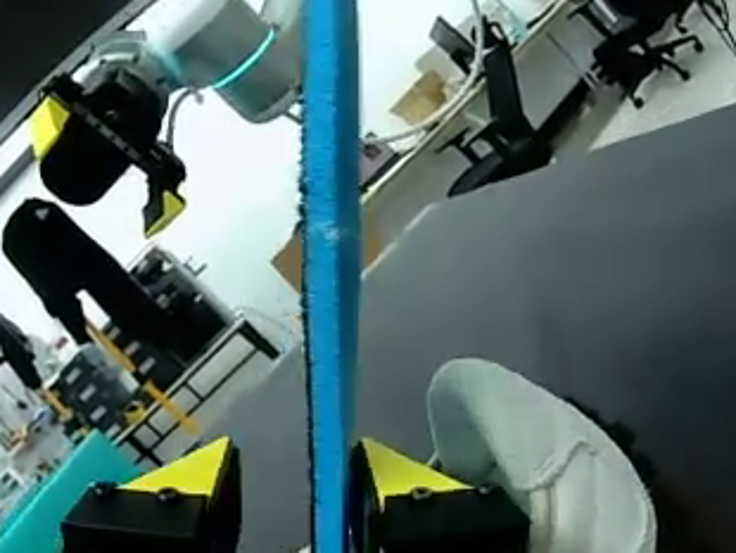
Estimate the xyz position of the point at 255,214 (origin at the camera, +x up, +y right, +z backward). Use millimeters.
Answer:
(394, -717, -3129)

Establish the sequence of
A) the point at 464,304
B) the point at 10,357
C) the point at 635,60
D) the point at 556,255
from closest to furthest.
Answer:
the point at 556,255 < the point at 464,304 < the point at 10,357 < the point at 635,60

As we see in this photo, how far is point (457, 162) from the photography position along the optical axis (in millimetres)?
3206

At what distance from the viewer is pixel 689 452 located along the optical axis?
168mm

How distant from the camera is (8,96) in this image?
242.0 cm

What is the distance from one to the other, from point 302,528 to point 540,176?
19.12 inches

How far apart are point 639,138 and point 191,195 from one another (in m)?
2.987

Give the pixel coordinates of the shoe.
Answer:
(563,501)

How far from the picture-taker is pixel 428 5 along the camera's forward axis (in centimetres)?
342.7

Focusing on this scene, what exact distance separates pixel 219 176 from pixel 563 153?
7.673 feet

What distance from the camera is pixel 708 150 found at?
31.4 cm

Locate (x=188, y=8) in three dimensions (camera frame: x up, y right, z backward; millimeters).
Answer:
(282, -181, -447)

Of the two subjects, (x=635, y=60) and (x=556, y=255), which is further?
(x=635, y=60)

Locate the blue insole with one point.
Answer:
[331, 267]

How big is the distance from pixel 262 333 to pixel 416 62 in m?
2.175

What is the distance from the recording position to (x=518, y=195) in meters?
0.616

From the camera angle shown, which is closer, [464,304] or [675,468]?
[675,468]

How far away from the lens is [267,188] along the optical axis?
3.148 metres

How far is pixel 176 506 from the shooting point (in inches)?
3.12
